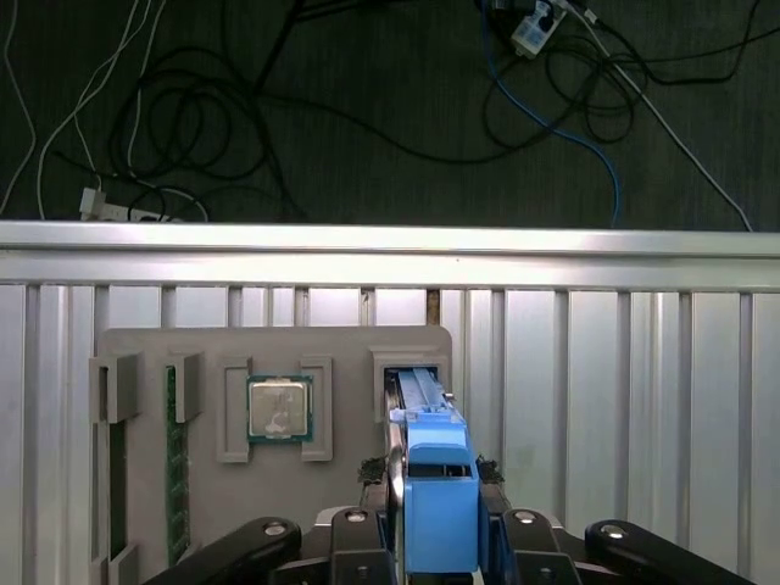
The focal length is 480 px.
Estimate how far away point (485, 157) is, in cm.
113.8
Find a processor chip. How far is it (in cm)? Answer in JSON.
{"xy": [280, 399], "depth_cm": 27.1}
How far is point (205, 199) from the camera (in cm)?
112.0
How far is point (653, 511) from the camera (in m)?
0.300
